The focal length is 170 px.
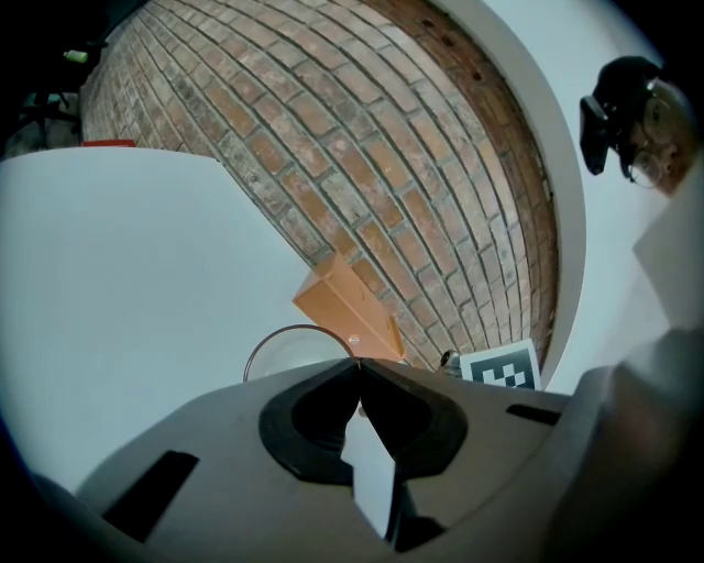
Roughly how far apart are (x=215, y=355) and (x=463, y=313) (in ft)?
1.823

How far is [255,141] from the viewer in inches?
9.88

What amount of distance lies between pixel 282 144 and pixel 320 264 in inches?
10.14

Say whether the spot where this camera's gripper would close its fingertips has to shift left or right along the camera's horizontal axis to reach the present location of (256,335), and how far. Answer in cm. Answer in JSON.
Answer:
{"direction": "left", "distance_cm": 11.6}

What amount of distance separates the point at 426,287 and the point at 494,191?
293 millimetres

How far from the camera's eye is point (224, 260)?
0.585ft

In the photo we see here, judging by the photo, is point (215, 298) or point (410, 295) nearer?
point (215, 298)

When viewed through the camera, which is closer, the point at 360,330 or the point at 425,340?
the point at 360,330

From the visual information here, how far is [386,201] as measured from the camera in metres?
0.315

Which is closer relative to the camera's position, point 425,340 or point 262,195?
point 262,195

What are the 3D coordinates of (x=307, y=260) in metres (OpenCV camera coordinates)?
(-0.104, -0.041, 0.362)

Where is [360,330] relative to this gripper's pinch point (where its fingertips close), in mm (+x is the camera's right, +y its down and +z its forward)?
(3, 36, 165)

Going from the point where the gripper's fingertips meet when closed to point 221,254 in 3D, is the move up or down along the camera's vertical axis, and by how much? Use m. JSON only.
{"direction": "up", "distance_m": 0.083}

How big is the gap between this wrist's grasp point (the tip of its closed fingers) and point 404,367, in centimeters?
3.0

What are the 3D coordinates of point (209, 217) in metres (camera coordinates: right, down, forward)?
(-0.205, -0.087, 0.184)

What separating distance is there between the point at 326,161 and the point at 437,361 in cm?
67.8

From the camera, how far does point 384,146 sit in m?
0.270

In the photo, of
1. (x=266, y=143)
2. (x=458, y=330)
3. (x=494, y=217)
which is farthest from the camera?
(x=458, y=330)

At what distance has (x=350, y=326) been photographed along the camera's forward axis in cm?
27.0

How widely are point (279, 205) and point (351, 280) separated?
21.7 centimetres

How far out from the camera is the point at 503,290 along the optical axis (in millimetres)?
410

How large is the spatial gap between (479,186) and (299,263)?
436 mm

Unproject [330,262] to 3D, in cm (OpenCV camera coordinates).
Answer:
(-4.1, -2.8, 28.8)

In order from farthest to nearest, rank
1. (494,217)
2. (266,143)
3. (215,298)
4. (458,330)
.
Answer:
(458,330)
(494,217)
(266,143)
(215,298)

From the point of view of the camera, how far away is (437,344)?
48.6 cm

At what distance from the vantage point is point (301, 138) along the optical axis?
257 mm

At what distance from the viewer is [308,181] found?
0.295 metres
